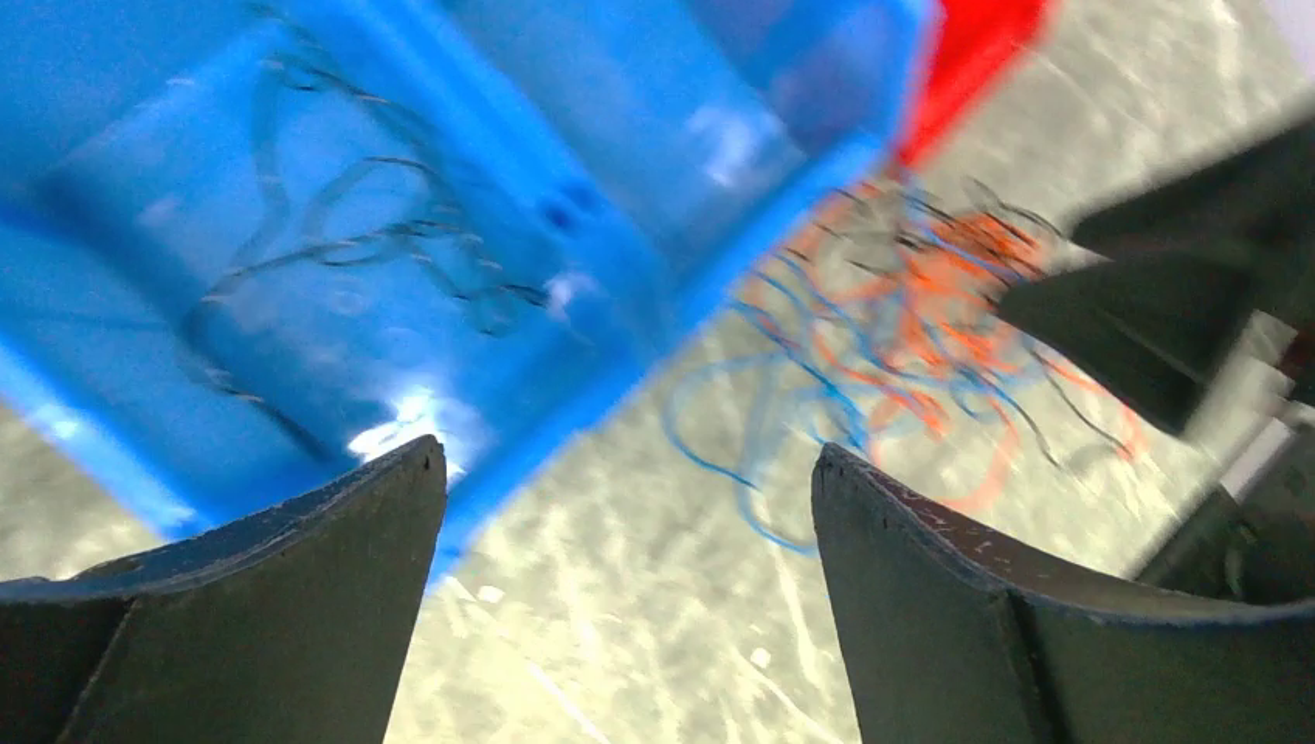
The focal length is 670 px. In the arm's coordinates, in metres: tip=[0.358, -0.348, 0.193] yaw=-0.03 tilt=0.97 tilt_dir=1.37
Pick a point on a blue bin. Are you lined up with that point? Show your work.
Blue bin: at (380, 216)
Spot straight below the gripper: (565, 438)
Offset right in the picture ≈ -0.080 m
Offset up in the picture ≈ 0.098 m
Picture right, in the arm's axes = (cos(yaw), sin(yaw)) = (cos(-0.03), sin(-0.03)) = (1.000, -0.030)
Picture up, in the arm's axes = (-sin(yaw), cos(yaw)) = (0.030, 1.000)
Move = offset right × picture right + offset up × picture up = -0.080 × (1.000, -0.030) + 0.098 × (0.030, 1.000) = (-0.077, 0.100) m
Goal = tip + move = (0.358, -0.348) + (-0.077, 0.100) = (0.281, -0.248) m
Distance to move = √((-0.077)² + 0.100²) = 0.126 m
Lined up (within 0.02 m)? 0.126 ≥ 0.02, so no
